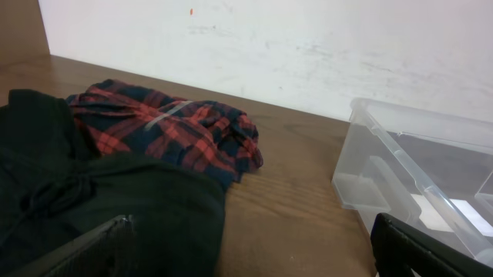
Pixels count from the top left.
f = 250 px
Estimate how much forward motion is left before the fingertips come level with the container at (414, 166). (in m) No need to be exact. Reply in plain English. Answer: I'd say 0.12 meters.
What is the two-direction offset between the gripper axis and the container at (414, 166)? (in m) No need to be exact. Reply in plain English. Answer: The in-plane displacement from the gripper axis to the container at (414, 166) amounts to 0.15 meters right and 0.05 meters down.
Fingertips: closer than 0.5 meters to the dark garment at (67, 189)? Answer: Yes
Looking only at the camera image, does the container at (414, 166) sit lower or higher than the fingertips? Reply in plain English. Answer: The container at (414, 166) is higher in the camera image.
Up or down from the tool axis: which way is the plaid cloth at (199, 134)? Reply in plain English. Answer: For pointing at the plaid cloth at (199, 134), the required vertical shift in the gripper's own frame is down.
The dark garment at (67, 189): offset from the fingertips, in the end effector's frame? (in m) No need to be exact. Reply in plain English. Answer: Move 0.15 meters left, 0.06 meters down and 0.10 meters forward.
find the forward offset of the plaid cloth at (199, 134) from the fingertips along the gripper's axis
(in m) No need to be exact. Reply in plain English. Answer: About 0.22 meters.
